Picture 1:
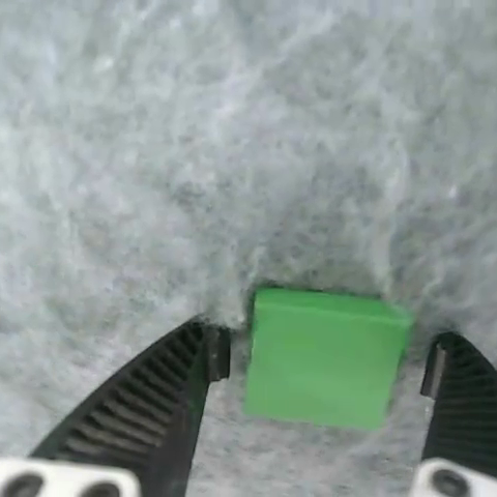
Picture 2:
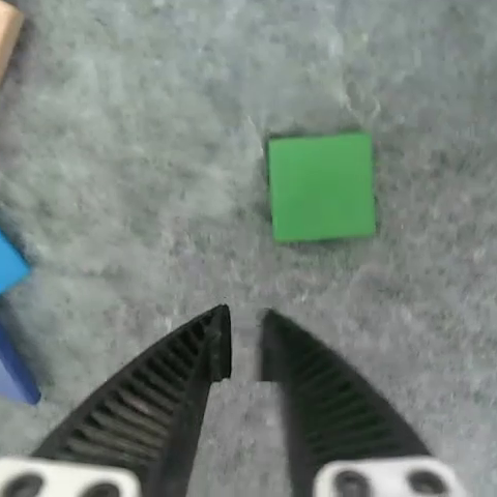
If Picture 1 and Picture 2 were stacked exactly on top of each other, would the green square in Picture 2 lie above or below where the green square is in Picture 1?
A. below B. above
B

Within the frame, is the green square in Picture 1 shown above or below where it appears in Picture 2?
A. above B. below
B

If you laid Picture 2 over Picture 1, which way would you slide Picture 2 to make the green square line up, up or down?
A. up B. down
B

